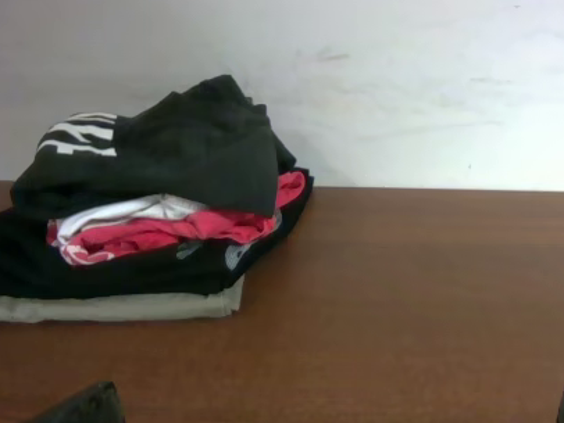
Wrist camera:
### remaining fingertip advance to the grey-khaki cloth seen at column 64, row 305?
about 24.6 centimetres

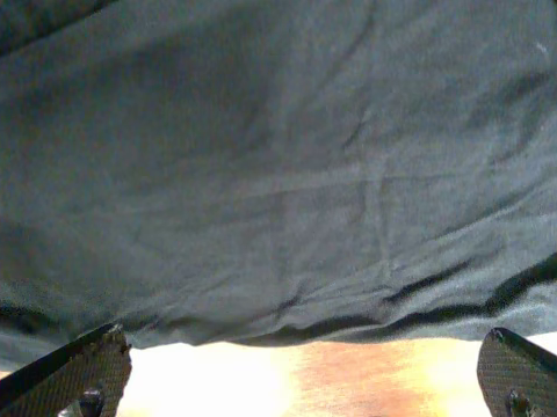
### remaining fingertip advance to the fabric seen at column 308, row 162?
about 15.9 centimetres

